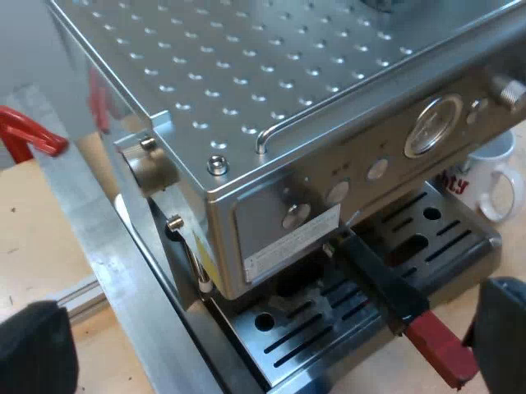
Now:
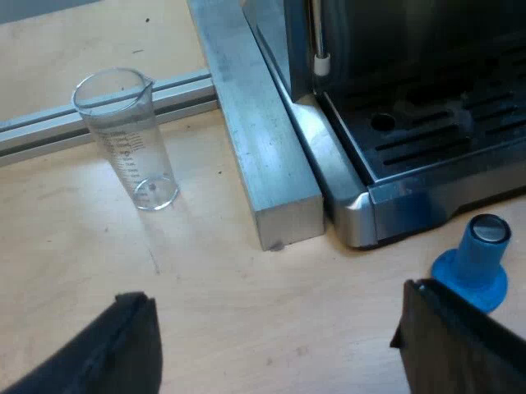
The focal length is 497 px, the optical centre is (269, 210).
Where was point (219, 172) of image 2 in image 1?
[129, 378]
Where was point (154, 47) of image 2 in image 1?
[28, 241]
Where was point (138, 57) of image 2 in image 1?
[14, 255]
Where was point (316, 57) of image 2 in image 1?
[200, 281]
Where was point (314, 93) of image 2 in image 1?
[202, 299]
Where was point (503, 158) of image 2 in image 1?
[358, 340]
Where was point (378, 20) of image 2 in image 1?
hidden
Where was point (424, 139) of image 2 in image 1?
[299, 334]
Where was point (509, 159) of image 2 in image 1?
[362, 340]
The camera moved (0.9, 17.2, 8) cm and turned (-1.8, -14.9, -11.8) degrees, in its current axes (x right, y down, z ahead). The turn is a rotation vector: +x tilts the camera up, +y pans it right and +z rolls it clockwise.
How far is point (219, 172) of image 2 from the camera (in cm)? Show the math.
Same point in image 1: (129, 378)
Lens distortion: small
With the camera's turn undone = (129, 378) rotated by (1.8, 14.9, 11.8) degrees = (234, 336)
Parallax in y = 336 - 172 = 164 px
Pixels from centre = 336 - 210 = 126 px
Depth = (focal length * move down - pixels from centre * move ahead) / parallax = (497 * 17.2 - 126 * 8) / 164 = (8548.4 - 1008) / 164 = 7540.4 / 164 = 46.0 cm
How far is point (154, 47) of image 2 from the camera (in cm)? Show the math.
Same point in image 1: (28, 241)
Lens distortion: small
With the camera's turn undone = (28, 241) rotated by (1.8, 14.9, 11.8) degrees = (172, 190)
Parallax in y = 190 - 47 = 143 px
Pixels from centre = 190 - 210 = -20 px
Depth = (focal length * move down - pixels from centre * move ahead) / parallax = (497 * 17.2 - (-20) * 8) / 143 = (8548.4 - (-160)) / 143 = 8708.4 / 143 = 60.9 cm
